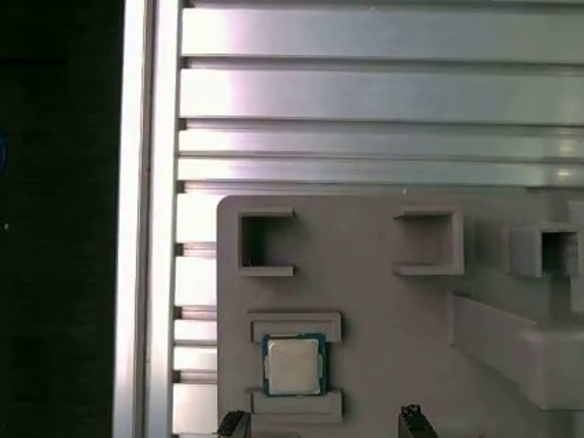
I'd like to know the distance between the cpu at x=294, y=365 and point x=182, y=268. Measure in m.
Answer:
0.093 m
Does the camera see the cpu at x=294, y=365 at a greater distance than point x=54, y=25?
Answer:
no
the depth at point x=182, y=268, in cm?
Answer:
34.4 cm
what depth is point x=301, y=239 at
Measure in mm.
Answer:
336 mm
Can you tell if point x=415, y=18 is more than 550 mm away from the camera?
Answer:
no
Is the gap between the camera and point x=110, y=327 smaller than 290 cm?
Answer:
yes
